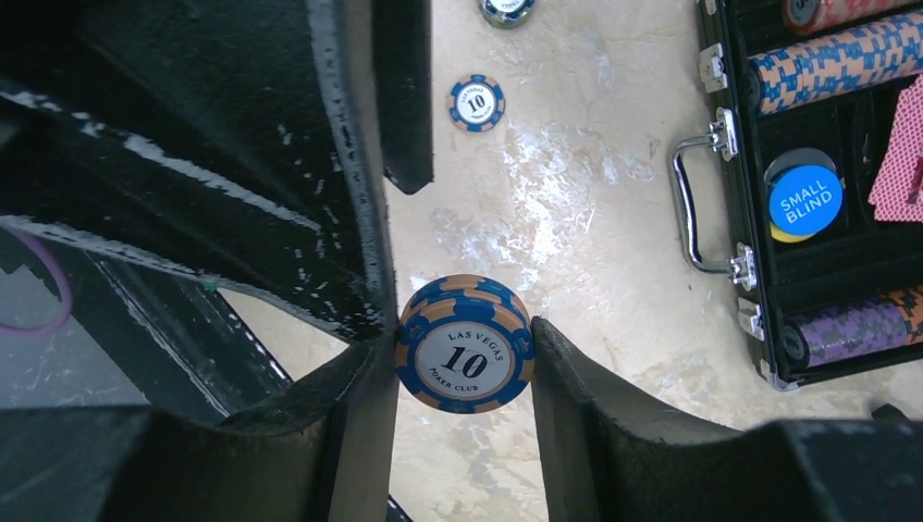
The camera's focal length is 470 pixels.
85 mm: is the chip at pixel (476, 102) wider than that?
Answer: no
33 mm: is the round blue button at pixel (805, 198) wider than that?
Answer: yes
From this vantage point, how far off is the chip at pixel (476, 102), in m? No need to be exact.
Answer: 0.34
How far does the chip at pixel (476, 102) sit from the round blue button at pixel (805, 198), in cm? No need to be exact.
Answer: 24
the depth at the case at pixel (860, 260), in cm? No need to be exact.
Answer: 35
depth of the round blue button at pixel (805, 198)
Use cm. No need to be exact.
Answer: 33
